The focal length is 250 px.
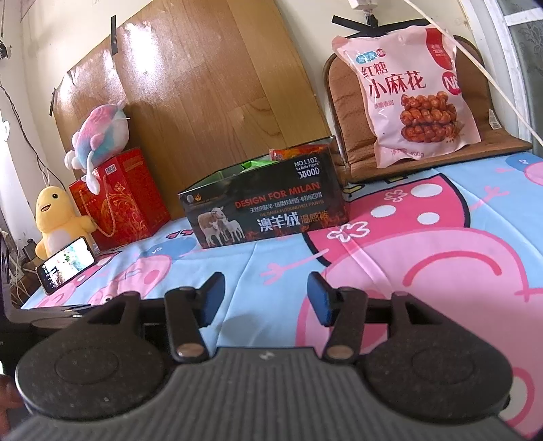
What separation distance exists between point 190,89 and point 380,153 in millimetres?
387

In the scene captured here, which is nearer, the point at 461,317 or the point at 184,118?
the point at 461,317

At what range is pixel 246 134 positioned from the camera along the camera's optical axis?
49.0 centimetres

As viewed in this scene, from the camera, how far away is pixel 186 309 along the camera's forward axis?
3.04 inches

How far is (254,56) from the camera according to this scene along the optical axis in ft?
1.325

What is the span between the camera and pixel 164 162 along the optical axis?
1.807 ft

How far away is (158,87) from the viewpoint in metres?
0.471

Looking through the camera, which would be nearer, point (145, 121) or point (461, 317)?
point (461, 317)

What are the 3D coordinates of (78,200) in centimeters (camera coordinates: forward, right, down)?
(50.3, -46.2, -4.2)

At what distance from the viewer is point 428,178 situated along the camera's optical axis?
27.4cm

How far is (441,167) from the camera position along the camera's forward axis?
11.44 inches

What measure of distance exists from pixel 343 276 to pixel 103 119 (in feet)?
1.757

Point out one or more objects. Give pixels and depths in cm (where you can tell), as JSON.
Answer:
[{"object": "big pink snack bag", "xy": [410, 92], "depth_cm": 29.9}, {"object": "brown chair cushion", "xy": [502, 142]}, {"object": "red gift bag", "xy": [118, 196], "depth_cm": 48.2}, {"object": "pastel plush", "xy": [102, 132], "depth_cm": 42.7}]

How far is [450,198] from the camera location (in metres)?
0.212

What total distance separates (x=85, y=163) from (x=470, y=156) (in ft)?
2.311

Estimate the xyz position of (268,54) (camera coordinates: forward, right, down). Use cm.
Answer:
(39.7, 0.8, -30.1)

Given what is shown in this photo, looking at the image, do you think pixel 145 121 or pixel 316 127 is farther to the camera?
pixel 145 121

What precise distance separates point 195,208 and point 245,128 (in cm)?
24.4
